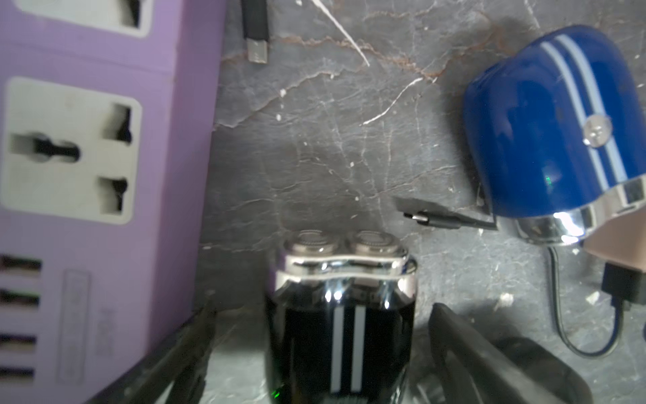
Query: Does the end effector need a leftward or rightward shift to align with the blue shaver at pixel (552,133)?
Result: right
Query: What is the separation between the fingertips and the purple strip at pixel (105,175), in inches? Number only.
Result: 3.5
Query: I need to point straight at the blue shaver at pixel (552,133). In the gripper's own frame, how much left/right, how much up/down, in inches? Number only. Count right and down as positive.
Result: [3.1, -2.8]
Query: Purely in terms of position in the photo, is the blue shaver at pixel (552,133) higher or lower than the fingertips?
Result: Higher
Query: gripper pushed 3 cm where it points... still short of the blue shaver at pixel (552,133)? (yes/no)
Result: No
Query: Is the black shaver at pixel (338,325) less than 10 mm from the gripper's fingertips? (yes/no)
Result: No
